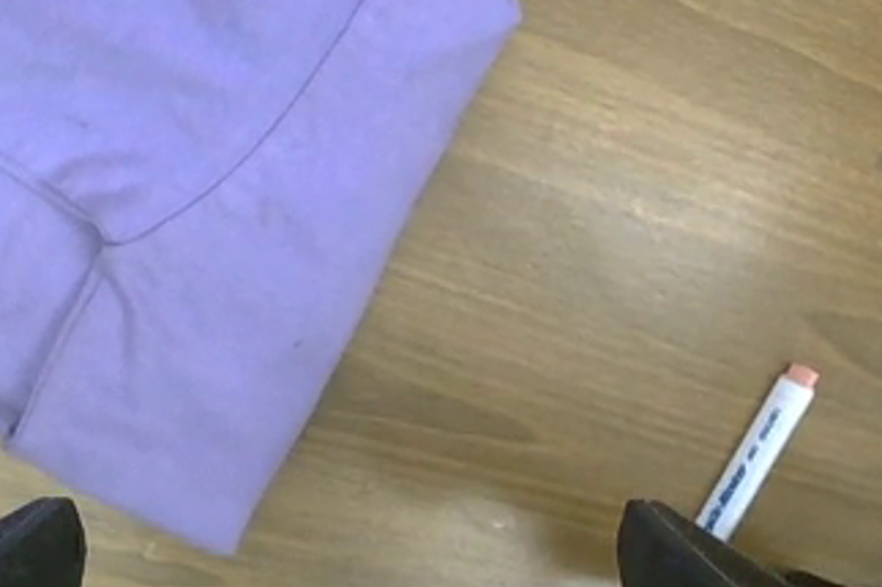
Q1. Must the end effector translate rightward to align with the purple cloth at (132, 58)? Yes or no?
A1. No

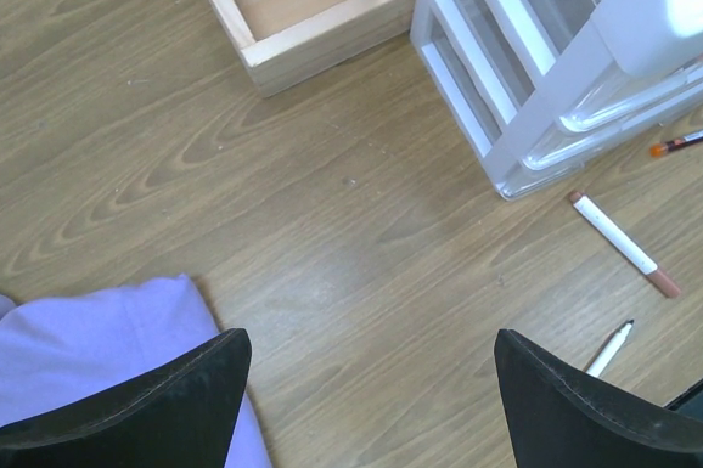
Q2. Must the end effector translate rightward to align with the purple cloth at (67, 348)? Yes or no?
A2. No

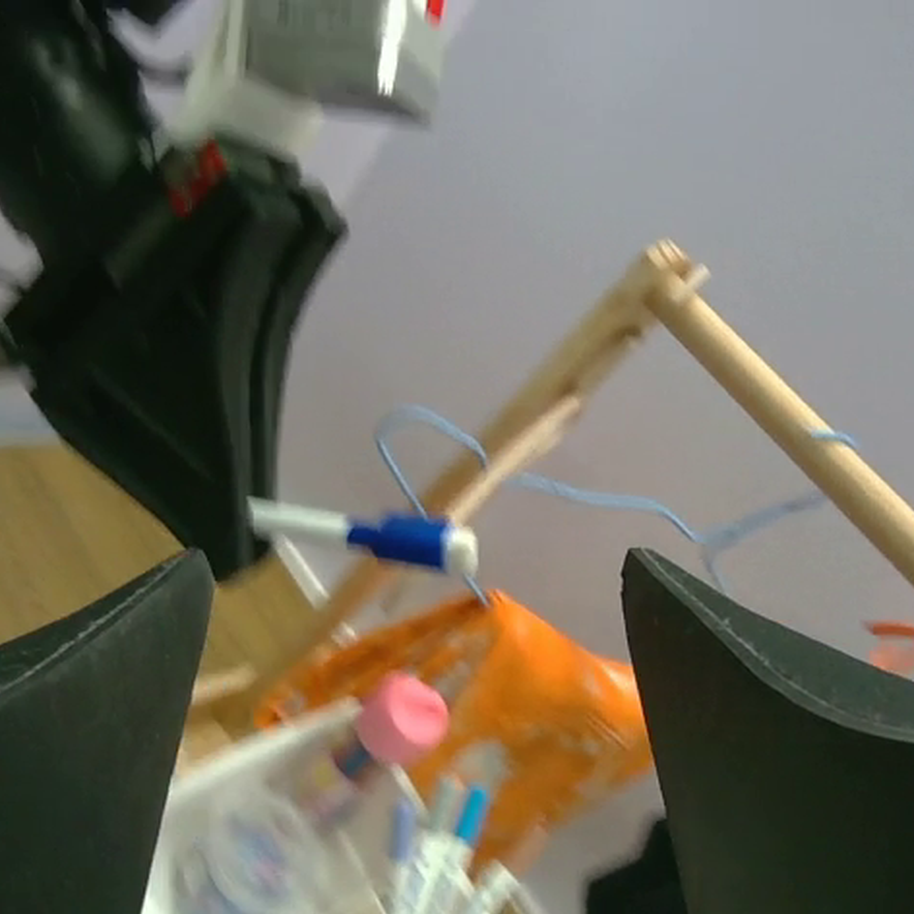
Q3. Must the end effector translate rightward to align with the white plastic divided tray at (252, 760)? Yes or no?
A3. No

